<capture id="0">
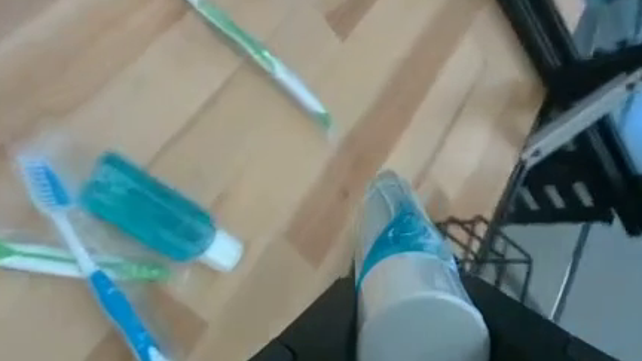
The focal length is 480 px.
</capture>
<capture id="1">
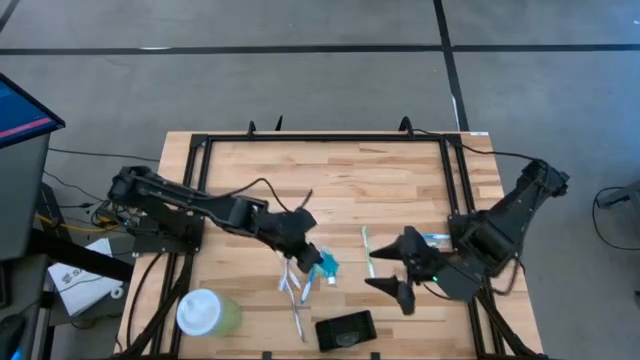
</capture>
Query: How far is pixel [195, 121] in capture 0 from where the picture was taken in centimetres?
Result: 30.8
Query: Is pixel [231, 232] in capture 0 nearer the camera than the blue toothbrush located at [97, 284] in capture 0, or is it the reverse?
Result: blue toothbrush located at [97, 284] in capture 0
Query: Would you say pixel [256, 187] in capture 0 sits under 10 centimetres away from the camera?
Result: No.
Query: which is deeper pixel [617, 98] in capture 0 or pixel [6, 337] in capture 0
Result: pixel [617, 98] in capture 0
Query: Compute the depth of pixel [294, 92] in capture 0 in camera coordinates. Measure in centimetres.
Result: 34.5
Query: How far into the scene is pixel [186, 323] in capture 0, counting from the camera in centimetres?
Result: 28.8
